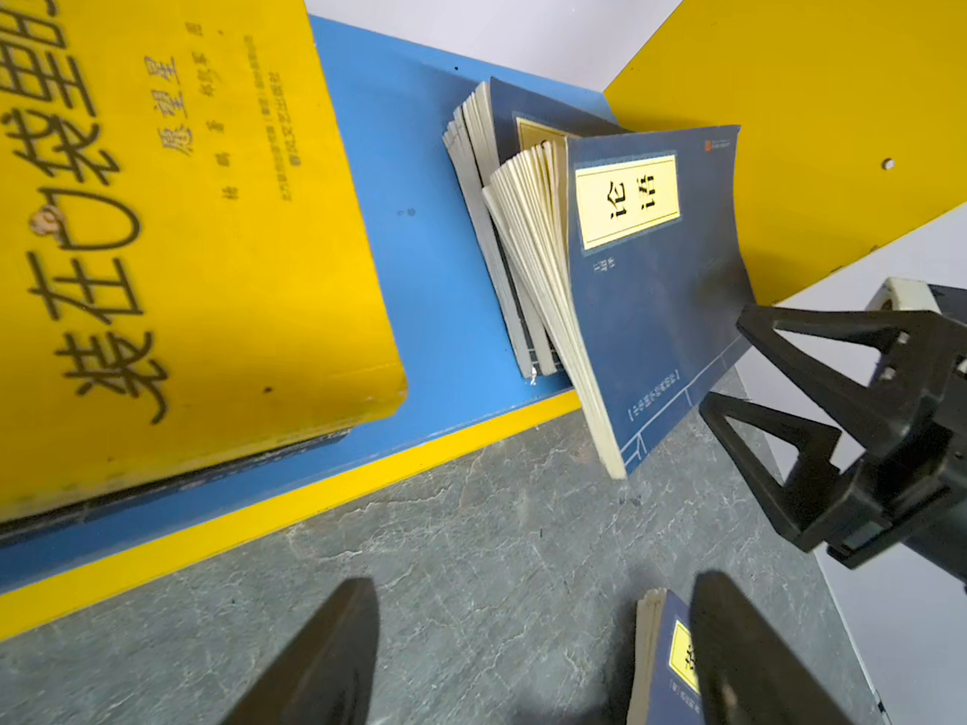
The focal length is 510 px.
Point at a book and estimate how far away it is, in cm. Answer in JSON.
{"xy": [613, 216], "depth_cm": 22.7}
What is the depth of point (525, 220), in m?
0.20
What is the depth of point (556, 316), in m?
0.21
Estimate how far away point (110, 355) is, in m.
0.10
